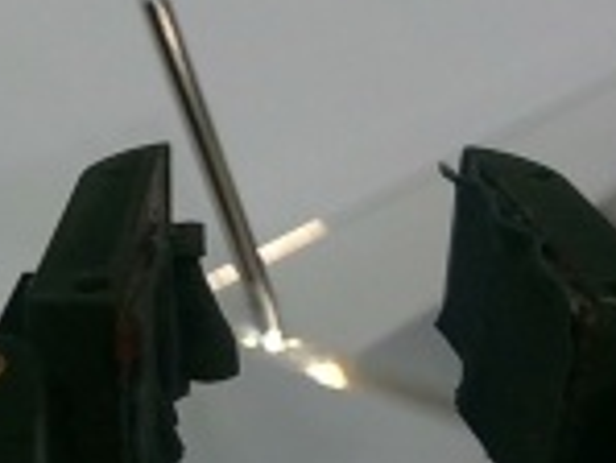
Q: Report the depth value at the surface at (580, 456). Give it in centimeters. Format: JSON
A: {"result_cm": 7.9}
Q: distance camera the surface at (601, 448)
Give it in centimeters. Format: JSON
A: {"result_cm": 7.9}
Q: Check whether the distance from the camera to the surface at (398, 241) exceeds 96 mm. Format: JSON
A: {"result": true}
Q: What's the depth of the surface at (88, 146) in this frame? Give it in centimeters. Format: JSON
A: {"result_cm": 23.1}
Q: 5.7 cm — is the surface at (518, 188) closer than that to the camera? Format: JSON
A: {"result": false}
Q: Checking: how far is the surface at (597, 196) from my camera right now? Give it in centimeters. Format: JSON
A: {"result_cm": 25.2}
